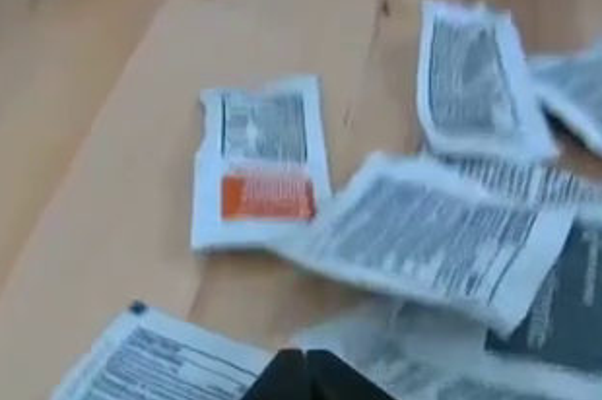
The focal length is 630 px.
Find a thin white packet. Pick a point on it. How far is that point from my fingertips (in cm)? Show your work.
Where the fingertips would meet: at (309, 383), depth ≈ 11.0 cm
Thin white packet: at (416, 237), depth ≈ 12.6 cm
Forward = object depth - fingertip depth = 12.6 - 11.0 = 1.6 cm
Right of the fingertips ≈ 2.3 cm
Down from the fingertips ≈ -2.6 cm
Distance = sqrt(forward^2 + right^2 + down^2) = sqrt(1.6^2 + 2.3^2 + (-2.6)^2) = 3.8 cm
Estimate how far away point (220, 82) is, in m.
0.180
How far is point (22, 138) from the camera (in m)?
0.170
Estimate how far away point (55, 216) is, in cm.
15.2
